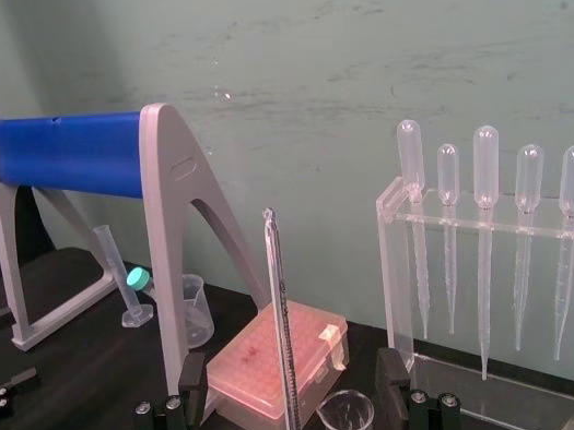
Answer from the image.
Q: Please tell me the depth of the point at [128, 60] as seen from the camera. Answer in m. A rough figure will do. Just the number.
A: 0.86
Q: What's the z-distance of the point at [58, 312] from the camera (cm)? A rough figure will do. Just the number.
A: 56
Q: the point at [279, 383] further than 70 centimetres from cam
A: no
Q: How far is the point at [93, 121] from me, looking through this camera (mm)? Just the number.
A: 361
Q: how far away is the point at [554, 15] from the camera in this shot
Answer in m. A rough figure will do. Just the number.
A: 0.47
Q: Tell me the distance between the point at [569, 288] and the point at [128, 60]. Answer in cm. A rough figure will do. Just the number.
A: 85
